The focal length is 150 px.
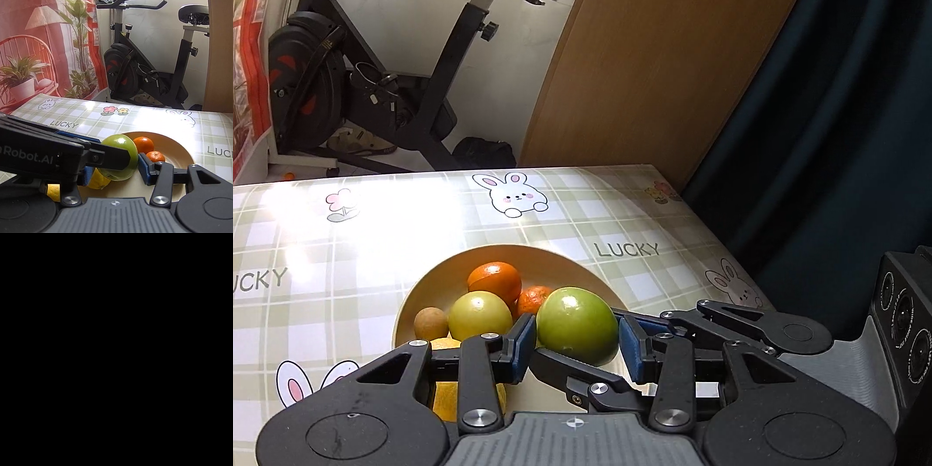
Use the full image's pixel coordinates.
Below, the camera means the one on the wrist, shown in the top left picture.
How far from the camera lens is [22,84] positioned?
638 mm

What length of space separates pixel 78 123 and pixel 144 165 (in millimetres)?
310

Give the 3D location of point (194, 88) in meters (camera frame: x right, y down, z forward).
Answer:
(0.621, -0.228, 1.097)

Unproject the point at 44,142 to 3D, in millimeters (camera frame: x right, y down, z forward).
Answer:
(-28, 10, 54)

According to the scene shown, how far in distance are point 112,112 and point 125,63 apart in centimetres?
77.7

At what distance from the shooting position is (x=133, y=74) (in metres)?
1.116

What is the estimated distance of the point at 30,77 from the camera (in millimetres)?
658

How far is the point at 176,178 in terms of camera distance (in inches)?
3.34

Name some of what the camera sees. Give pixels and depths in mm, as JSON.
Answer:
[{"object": "lemon", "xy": [99, 180], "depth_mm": 196}]

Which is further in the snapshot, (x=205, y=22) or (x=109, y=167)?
(x=205, y=22)

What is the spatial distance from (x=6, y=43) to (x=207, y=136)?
0.840 metres

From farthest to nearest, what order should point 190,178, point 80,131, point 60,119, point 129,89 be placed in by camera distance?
point 129,89 > point 60,119 > point 80,131 > point 190,178

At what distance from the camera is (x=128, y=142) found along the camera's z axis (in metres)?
0.129

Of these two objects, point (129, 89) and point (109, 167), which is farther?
point (129, 89)

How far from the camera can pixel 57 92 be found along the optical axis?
81.9 centimetres

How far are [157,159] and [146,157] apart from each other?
0.115m

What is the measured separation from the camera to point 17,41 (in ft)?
1.822

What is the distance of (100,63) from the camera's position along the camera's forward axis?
1143 millimetres
